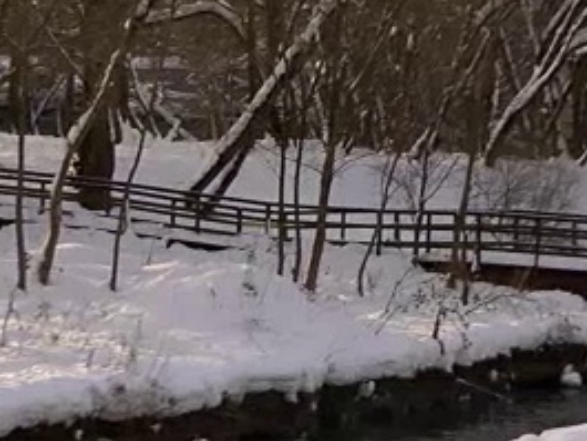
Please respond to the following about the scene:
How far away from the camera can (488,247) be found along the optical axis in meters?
33.5

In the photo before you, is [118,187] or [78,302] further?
[118,187]

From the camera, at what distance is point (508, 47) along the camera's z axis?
45.6 m

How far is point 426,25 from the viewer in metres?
37.6

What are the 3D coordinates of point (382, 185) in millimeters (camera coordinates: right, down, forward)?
(2313, -923, 41994)

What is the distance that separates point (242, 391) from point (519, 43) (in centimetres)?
2712

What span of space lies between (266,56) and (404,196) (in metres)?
6.88

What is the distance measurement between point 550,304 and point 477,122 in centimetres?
671

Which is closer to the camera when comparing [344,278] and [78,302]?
[78,302]

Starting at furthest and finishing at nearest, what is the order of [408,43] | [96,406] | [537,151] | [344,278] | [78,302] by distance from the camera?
1. [537,151]
2. [408,43]
3. [344,278]
4. [78,302]
5. [96,406]

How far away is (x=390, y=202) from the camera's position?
41283 mm

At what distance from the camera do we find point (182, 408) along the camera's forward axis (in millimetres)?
20727

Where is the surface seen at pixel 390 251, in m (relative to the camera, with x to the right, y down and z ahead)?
(2.10, 0.67, 34.65)

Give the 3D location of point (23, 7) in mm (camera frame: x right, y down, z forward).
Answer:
(-4708, -3702, 28351)

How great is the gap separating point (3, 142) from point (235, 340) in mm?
22435

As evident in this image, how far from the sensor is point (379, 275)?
32.3 meters

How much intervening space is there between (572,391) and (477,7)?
1113cm

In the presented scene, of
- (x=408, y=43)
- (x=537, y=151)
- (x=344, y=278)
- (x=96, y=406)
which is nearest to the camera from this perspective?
(x=96, y=406)

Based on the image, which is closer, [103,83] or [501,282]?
[103,83]

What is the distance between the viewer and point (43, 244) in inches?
1168

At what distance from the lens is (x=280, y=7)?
1366 inches

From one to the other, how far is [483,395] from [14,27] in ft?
34.3

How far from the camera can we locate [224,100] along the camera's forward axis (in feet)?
148
